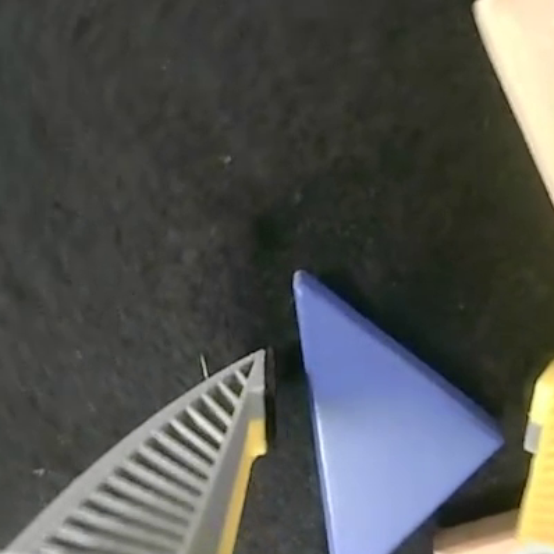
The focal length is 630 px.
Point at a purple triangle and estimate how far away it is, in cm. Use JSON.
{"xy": [370, 430], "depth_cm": 12.5}
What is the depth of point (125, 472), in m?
0.09
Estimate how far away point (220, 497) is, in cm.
9.3
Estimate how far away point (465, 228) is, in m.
0.12
